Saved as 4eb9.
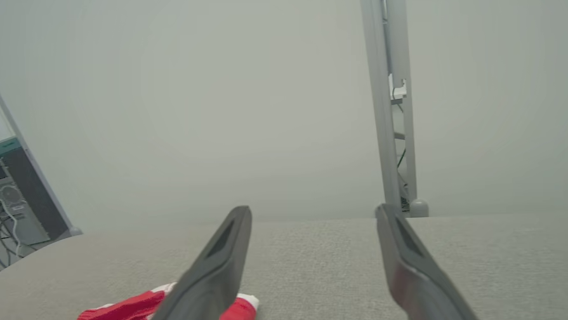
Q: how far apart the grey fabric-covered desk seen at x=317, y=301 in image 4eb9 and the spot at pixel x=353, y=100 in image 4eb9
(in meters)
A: Approximately 0.306 m.
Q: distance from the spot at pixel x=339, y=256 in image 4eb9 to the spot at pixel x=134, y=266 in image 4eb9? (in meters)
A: Approximately 0.297 m.
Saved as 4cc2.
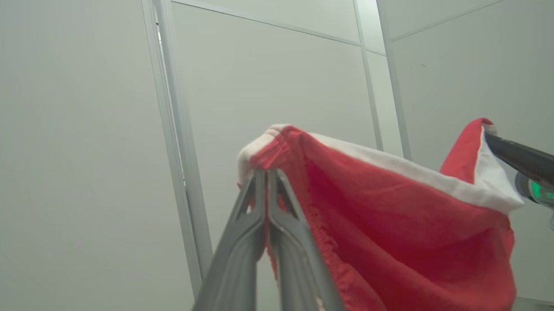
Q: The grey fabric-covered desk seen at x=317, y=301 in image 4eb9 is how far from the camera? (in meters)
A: Approximately 0.286 m.
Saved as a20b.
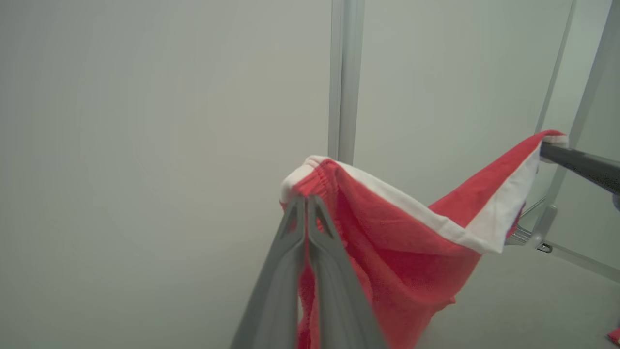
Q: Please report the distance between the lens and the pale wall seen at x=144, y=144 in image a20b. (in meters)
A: Approximately 0.306 m.
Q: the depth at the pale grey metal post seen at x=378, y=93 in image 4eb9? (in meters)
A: Approximately 0.462 m.
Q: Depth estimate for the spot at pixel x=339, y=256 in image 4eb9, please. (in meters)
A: Approximately 0.349 m.
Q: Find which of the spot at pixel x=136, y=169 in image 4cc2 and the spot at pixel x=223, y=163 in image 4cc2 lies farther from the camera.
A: The spot at pixel x=223, y=163 in image 4cc2.
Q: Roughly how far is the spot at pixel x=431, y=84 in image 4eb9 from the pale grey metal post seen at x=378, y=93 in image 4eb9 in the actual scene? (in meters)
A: Approximately 0.079 m.
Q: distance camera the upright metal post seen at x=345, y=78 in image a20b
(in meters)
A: Approximately 0.447 m.
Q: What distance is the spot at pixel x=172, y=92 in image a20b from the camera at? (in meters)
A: Approximately 0.307 m.
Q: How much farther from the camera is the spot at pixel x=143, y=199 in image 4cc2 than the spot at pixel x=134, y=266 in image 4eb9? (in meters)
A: 0.130 m.
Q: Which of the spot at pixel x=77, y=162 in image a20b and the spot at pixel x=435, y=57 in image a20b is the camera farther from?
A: The spot at pixel x=435, y=57 in image a20b.
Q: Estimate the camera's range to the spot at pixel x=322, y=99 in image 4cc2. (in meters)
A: Approximately 0.991 m.
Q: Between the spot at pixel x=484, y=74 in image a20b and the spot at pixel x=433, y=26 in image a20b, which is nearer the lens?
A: The spot at pixel x=433, y=26 in image a20b.
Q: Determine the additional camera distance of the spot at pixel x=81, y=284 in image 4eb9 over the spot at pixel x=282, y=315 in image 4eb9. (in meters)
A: Approximately 0.163 m.
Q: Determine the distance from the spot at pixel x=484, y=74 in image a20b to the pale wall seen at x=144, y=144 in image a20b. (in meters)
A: Approximately 0.800 m.
